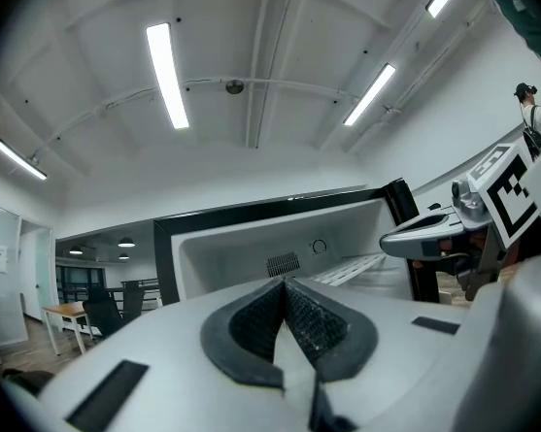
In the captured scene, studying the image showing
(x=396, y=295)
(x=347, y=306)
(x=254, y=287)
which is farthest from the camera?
(x=396, y=295)

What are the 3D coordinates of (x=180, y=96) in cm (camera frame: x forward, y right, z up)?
(112.0, -96.1, 121.6)

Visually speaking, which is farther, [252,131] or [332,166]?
[332,166]

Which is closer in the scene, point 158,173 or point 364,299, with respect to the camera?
point 364,299

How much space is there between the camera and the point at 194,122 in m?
2.231

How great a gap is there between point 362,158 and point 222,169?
3545mm

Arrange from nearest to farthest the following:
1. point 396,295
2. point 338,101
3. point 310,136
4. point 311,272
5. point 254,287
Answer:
1. point 254,287
2. point 396,295
3. point 311,272
4. point 338,101
5. point 310,136

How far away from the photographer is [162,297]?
130 millimetres

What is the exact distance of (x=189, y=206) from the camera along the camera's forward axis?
2524 millimetres

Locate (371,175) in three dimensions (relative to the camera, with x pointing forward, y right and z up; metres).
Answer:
(3.251, 2.651, 1.063)

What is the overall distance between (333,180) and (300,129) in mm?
1436

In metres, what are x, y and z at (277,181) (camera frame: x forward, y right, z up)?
(3.001, 0.139, 0.735)

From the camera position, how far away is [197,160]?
2.674m

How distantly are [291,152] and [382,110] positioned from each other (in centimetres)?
217.3

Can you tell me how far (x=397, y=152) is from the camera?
238.7 centimetres

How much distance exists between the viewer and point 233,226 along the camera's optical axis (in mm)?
174

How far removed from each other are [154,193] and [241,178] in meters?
1.714

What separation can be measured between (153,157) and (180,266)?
3489 millimetres

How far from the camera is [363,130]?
8.992 feet

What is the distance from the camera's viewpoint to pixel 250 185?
285.4 centimetres

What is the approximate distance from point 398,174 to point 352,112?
190.9 centimetres

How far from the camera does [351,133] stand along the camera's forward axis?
2942 mm

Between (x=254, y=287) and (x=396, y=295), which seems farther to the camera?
(x=396, y=295)
